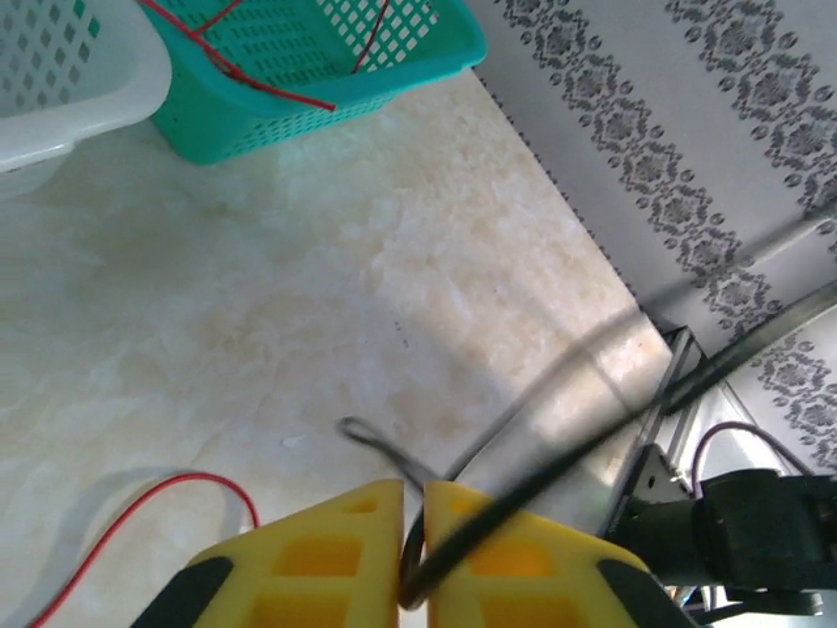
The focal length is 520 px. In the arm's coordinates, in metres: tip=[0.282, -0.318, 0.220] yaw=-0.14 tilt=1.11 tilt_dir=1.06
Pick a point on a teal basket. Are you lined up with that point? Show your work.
Teal basket: pixel (301, 46)
Spot straight below the gripper: (155, 571)
Gap right in the image ≈ 0.016 m
Gap up in the image ≈ 0.393 m
Image right, in the arm's axes = (cos(yaw), sin(yaw)) = (cos(-0.14), sin(-0.14)) = (0.990, -0.140)
Image up, in the arm's axes = (-sin(yaw), cos(yaw)) = (0.140, 0.990)
Move = gap right × image right + gap up × image up = 0.016 × (0.990, -0.140) + 0.393 × (0.140, 0.990) = (0.071, 0.387) m
Target = tip + move = (0.282, -0.318) + (0.071, 0.387) = (0.353, 0.069) m
Distance to move = √(0.071² + 0.387²) = 0.393 m
Lined up (within 0.02 m)? 0.393 ≥ 0.02, so no
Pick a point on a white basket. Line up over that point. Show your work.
White basket: pixel (85, 68)
Spot straight below the gripper: (155, 571)
Gap right in the image ≈ -0.094 m
Gap up in the image ≈ 0.196 m
Image right, in the arm's axes = (cos(yaw), sin(yaw)) = (cos(-0.14), sin(-0.14)) = (0.990, -0.140)
Image up, in the arm's axes = (-sin(yaw), cos(yaw)) = (0.140, 0.990)
Move = gap right × image right + gap up × image up = -0.094 × (0.990, -0.140) + 0.196 × (0.140, 0.990) = (-0.066, 0.207) m
Target = tip + move = (0.282, -0.318) + (-0.066, 0.207) = (0.216, -0.111) m
Distance to move = √((-0.066)² + 0.207²) = 0.217 m
Lined up before moving (within 0.02 m)? 0.217 ≥ 0.02, so no
